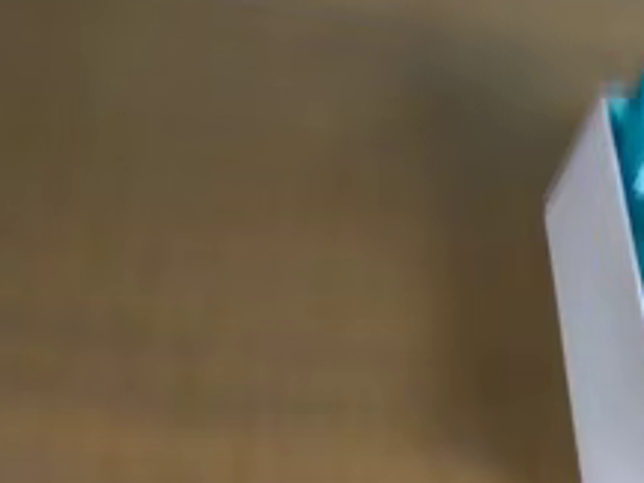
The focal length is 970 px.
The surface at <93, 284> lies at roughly 45 cm from the camera.
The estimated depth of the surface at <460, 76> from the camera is 55 cm.
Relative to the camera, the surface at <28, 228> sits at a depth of 46 cm.
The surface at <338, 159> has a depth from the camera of 50 cm.
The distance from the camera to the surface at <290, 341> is 44 cm.
